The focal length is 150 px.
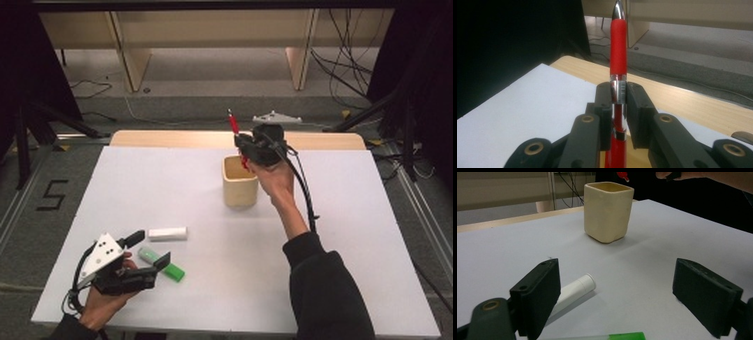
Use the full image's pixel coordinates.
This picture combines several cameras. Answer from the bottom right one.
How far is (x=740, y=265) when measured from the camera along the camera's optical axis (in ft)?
1.04

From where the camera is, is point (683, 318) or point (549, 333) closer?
point (549, 333)

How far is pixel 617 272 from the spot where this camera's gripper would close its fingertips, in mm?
156

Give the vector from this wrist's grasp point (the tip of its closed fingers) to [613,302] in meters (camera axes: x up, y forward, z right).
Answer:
(-0.058, 0.103, 0.003)

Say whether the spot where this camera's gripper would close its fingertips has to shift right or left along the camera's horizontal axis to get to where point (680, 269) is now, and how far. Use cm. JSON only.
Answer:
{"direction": "right", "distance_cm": 3.5}

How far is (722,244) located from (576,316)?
0.41 metres

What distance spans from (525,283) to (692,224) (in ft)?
1.77

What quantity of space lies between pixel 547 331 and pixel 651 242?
0.29 metres

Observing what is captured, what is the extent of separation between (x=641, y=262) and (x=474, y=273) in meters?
0.28

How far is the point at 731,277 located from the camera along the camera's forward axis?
0.923 feet

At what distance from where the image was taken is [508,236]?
0.33m

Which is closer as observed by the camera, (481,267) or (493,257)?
(481,267)

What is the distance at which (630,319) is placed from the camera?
195mm

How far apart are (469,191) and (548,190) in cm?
63.7

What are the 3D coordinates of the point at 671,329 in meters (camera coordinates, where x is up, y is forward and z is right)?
(-0.092, 0.188, 0.083)

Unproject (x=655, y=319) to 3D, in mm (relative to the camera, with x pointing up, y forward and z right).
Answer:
(-84, 198, 66)

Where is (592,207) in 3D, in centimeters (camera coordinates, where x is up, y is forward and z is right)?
(9.8, 30.5, -2.6)

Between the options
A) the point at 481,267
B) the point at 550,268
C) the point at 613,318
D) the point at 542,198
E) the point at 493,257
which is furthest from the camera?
the point at 542,198

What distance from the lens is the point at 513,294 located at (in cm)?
6.1

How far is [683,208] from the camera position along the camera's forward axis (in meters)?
1.05

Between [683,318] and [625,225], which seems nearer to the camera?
[683,318]

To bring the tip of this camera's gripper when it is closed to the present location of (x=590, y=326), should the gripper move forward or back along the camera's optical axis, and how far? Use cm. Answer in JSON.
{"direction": "forward", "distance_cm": 7.0}

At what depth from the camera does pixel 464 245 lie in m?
0.29

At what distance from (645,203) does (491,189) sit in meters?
1.36

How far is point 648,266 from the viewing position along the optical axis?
0.945ft

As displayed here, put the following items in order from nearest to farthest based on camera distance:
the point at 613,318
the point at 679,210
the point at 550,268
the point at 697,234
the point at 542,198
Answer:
1. the point at 550,268
2. the point at 613,318
3. the point at 697,234
4. the point at 679,210
5. the point at 542,198

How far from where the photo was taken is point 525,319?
6.3 cm
